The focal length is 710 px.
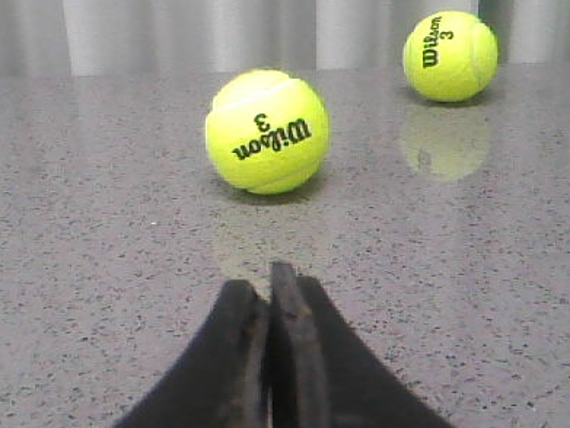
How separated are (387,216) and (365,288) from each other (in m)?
0.071

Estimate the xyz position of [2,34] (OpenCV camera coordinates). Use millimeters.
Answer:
(-261, -166, 647)

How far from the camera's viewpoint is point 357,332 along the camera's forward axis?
0.275 metres

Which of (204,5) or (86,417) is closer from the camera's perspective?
(86,417)

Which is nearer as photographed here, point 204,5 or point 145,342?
point 145,342

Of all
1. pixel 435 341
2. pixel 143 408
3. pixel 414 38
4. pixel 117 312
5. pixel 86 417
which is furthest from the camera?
pixel 414 38

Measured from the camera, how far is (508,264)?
12.49 inches

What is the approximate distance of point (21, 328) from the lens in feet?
0.937

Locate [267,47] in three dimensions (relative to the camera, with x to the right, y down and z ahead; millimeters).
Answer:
(-16, -156, 659)

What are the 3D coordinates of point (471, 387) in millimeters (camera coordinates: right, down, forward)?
(62, 58, 246)

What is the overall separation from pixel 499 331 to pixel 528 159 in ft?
0.607

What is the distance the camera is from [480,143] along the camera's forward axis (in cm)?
45.5

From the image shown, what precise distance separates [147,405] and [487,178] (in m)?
0.351

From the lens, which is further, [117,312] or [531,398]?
[117,312]

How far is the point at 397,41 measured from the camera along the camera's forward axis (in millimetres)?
660

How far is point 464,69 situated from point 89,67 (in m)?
0.342

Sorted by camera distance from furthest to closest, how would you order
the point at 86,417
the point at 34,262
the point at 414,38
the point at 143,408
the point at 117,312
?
the point at 414,38
the point at 34,262
the point at 117,312
the point at 86,417
the point at 143,408

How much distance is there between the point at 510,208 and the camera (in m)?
0.369

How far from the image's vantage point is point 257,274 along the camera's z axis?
0.317 m

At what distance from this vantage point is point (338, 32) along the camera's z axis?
25.34 inches

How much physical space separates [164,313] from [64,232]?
0.100m

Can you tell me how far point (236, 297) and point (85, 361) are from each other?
0.554ft

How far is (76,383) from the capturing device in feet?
0.831
